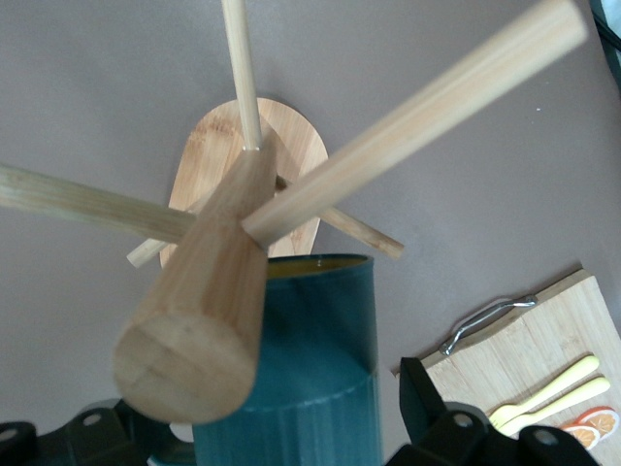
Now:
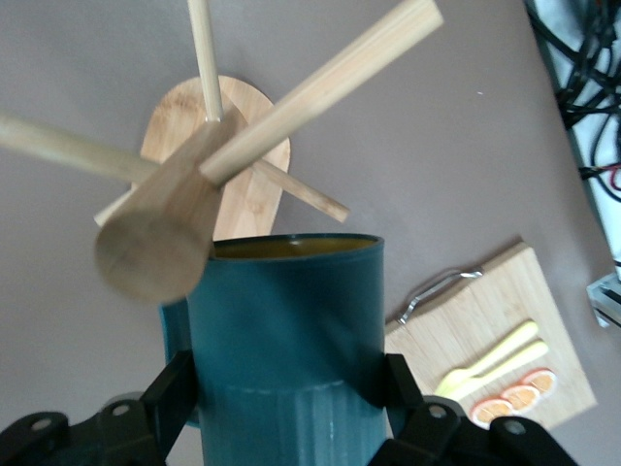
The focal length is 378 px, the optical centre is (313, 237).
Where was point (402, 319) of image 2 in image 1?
[447, 351]
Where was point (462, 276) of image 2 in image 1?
[514, 305]
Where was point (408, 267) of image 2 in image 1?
[454, 295]
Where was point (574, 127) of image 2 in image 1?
out of view
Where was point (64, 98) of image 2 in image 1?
[101, 123]
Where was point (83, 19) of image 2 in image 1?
[122, 44]
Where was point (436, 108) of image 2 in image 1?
[488, 126]
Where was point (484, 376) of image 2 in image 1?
[537, 413]
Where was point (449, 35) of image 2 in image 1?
hidden
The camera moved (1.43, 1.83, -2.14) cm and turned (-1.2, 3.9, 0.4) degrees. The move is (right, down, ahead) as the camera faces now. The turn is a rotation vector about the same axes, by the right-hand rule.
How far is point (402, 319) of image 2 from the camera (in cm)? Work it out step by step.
Match in image 1: (447, 351)
Lens distortion: small
With the camera's turn undone = (447, 351) rotated by (1.2, -3.9, -0.4) degrees = (419, 339)
Shift in y = 339 − 319 = 20 px
Pixels from centre = 339 − 237 = 102 px
Depth = (focal length × move down − pixels from centre × move ahead) / shift = (378 × 1.83 − 102 × (-2.14)) / 20 = (691.74 − (-218.28)) / 20 = 910.02 / 20 = 45.5 cm
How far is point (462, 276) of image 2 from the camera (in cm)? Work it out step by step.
Match in image 1: (514, 305)
Lens distortion: small
With the camera's turn undone = (514, 305) rotated by (1.2, -3.9, -0.4) degrees = (482, 294)
Shift in x = 482 − 462 = 20 px
Pixels from centre = 482 − 313 = 169 px
Depth = (focal length × move right − pixels from centre × move ahead) / shift = (378 × 1.43 − 169 × (-2.14)) / 20 = (540.54 − (-361.66)) / 20 = 902.2 / 20 = 45.1 cm
